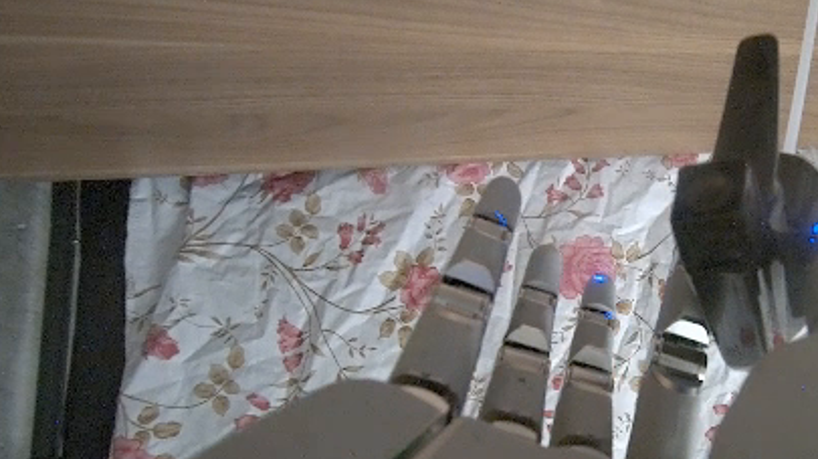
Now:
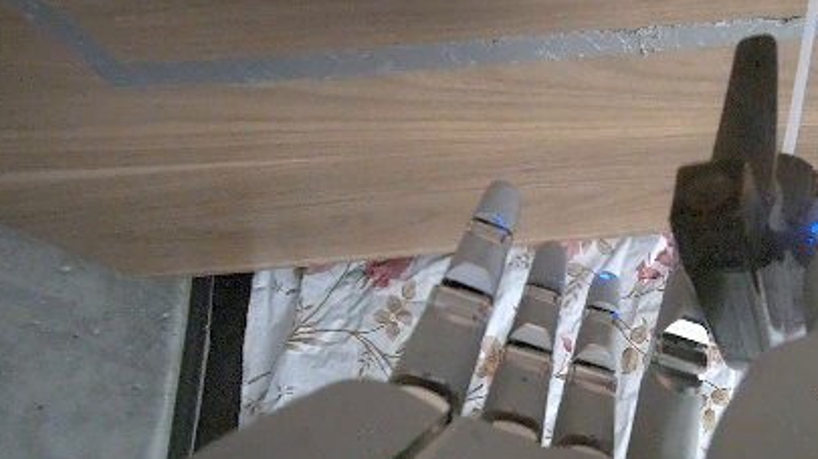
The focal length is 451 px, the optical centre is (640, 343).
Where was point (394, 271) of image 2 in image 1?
[296, 186]
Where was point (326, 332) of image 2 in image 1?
[222, 245]
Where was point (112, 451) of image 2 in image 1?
out of view
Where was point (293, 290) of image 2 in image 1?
[181, 202]
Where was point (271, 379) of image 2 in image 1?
[161, 291]
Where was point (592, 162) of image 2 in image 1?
[495, 74]
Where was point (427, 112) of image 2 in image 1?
[325, 2]
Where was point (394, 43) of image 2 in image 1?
out of view
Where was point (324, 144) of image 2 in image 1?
[214, 28]
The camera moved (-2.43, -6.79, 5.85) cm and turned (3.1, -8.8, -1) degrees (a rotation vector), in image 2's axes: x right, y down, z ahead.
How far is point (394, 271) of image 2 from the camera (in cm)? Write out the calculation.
Same point in image 1: (296, 186)
Lens distortion: small, but non-square pixels can throw off triangulation
Estimated depth: about 53.4 cm
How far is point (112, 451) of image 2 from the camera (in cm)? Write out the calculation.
Same point in image 1: out of view, so can't triangulate
Estimated depth: about 46.1 cm
